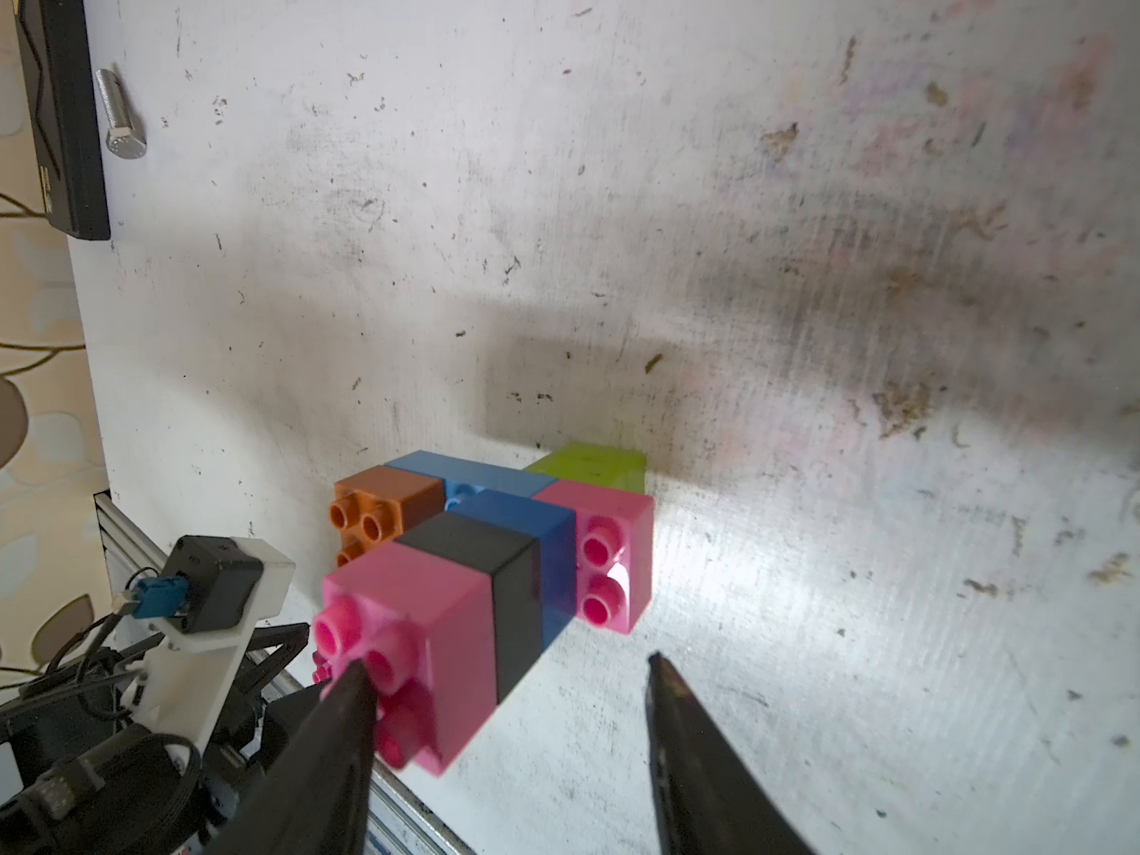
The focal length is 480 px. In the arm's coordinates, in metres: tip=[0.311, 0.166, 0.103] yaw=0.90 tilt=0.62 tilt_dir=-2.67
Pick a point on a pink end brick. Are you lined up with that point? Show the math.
Pink end brick: pixel (613, 514)
Where the gripper would land if it went straight down: (606, 583)
Error right in the picture ≈ -0.001 m
Error up in the picture ≈ 0.017 m
Picture right, in the arm's axes = (cos(yaw), sin(yaw)) = (cos(0.90), sin(0.90)) = (0.622, 0.783)
Picture up, in the arm's axes = (-sin(yaw), cos(yaw)) = (-0.783, 0.622)
Move = error right × picture right + error up × picture up = -0.001 × (0.622, 0.783) + 0.017 × (-0.783, 0.622) = (-0.014, 0.010) m
New position = tip + move = (0.311, 0.166) + (-0.014, 0.010) = (0.297, 0.176) m
Length of the move = √((-0.014)² + 0.010²) = 0.017 m
Lined up (within 0.02 m)? 0.017 < 0.02, so yes
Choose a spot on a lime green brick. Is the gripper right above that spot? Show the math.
Lime green brick: pixel (590, 464)
Where the gripper would land if it went straight down: (606, 583)
Error right in the picture ≈ -0.024 m
Error up in the picture ≈ 0.016 m
Picture right, in the arm's axes = (cos(yaw), sin(yaw)) = (cos(0.90), sin(0.90)) = (0.622, 0.783)
Picture up, in the arm's axes = (-sin(yaw), cos(yaw)) = (-0.783, 0.622)
Move = error right × picture right + error up × picture up = -0.024 × (0.622, 0.783) + 0.016 × (-0.783, 0.622) = (-0.027, -0.009) m
New position = tip + move = (0.311, 0.166) + (-0.027, -0.009) = (0.284, 0.157) m
Length of the move = √((-0.027)² + (-0.009)²) = 0.028 m
Lined up (within 0.02 m)? 0.028 ≥ 0.02, so no
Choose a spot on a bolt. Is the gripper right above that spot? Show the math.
Bolt: pixel (125, 140)
Where the gripper would land if it went straight down: (606, 583)
Error right in the picture ≈ -0.402 m
Error up in the picture ≈ 0.177 m
Picture right, in the arm's axes = (cos(yaw), sin(yaw)) = (cos(0.90), sin(0.90)) = (0.622, 0.783)
Picture up, in the arm's axes = (-sin(yaw), cos(yaw)) = (-0.783, 0.622)
Move = error right × picture right + error up × picture up = -0.402 × (0.622, 0.783) + 0.177 × (-0.783, 0.622) = (-0.389, -0.205) m
New position = tip + move = (0.311, 0.166) + (-0.389, -0.205) = (-0.078, -0.039) m
Length of the move = √((-0.389)² + (-0.205)²) = 0.440 m
Lined up (within 0.02 m)? 0.440 ≥ 0.02, so no
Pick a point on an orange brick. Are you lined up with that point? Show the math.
Orange brick: pixel (385, 500)
Where the gripper would land if it went straight down: (606, 583)
Error right in the picture ≈ -0.069 m
Error up in the picture ≈ 0.013 m
Picture right, in the arm's axes = (cos(yaw), sin(yaw)) = (cos(0.90), sin(0.90)) = (0.622, 0.783)
Picture up, in the arm's axes = (-sin(yaw), cos(yaw)) = (-0.783, 0.622)
Move = error right × picture right + error up × picture up = -0.069 × (0.622, 0.783) + 0.013 × (-0.783, 0.622) = (-0.053, -0.046) m
New position = tip + move = (0.311, 0.166) + (-0.053, -0.046) = (0.258, 0.120) m
Length of the move = √((-0.053)² + (-0.046)²) = 0.070 m
Lined up (within 0.02 m)? 0.070 ≥ 0.02, so no
